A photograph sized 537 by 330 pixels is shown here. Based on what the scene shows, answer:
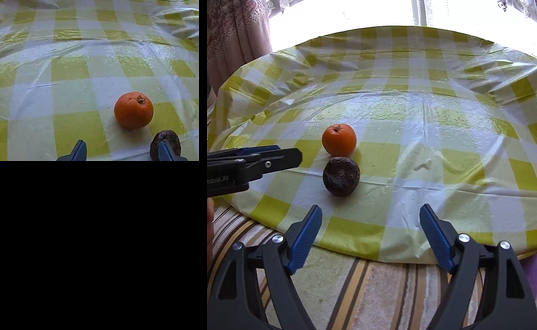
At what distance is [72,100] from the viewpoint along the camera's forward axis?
0.193 metres

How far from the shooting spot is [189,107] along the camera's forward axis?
0.216 m

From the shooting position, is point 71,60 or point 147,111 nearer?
point 147,111

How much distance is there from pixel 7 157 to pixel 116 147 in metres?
0.123

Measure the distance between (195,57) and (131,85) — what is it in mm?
256

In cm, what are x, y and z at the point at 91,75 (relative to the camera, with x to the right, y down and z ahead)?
(-1.2, -0.8, 23.2)

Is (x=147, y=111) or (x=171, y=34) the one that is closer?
(x=147, y=111)

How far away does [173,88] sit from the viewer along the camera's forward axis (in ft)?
0.791

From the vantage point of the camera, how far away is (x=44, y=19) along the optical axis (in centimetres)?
36.1

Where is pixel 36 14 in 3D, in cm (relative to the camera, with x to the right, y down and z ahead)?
(-17.7, -18.4, 37.0)

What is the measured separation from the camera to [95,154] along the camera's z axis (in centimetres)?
14.7

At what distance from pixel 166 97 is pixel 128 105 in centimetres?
9.6

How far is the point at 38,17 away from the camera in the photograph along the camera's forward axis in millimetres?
364

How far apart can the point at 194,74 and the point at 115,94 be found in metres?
0.204

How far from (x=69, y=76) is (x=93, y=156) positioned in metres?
0.121

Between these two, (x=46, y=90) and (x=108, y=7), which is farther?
(x=108, y=7)

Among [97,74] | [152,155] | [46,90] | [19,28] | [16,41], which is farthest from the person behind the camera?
[19,28]

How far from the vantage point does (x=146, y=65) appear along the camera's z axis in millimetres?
275

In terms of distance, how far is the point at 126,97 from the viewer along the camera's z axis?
165 mm

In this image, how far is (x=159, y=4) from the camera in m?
0.482

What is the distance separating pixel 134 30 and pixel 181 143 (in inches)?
11.99

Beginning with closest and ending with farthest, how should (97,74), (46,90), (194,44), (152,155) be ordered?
1. (152,155)
2. (46,90)
3. (97,74)
4. (194,44)

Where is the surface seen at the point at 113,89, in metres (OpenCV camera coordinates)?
(0.020, 0.013, 0.217)
